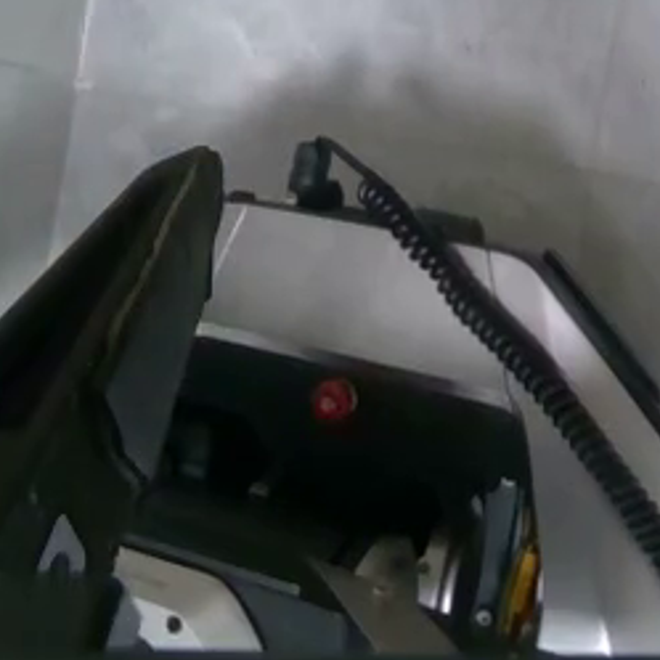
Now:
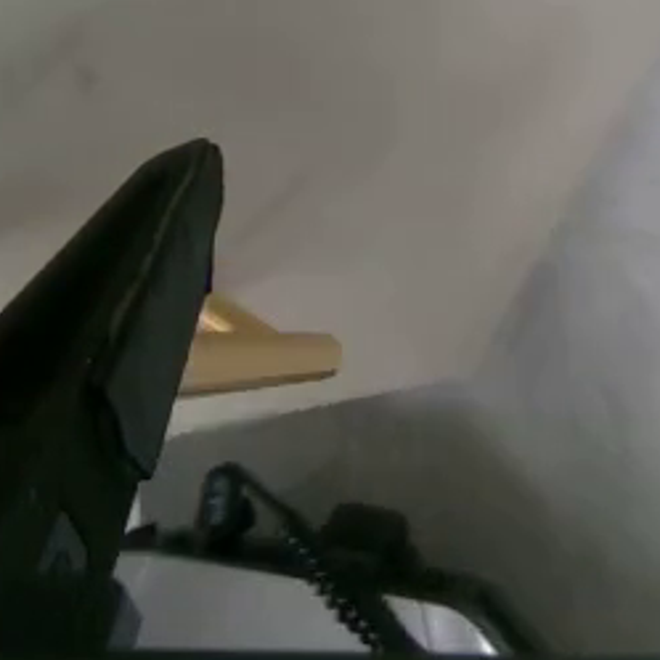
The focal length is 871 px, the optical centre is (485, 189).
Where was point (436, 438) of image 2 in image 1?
hidden
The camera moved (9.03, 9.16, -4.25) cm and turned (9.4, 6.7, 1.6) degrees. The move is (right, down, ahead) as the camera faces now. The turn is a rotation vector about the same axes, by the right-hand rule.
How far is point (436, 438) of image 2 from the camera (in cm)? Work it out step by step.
Same point in image 1: hidden, so can't triangulate
Depth by eye ~ 78.0 cm
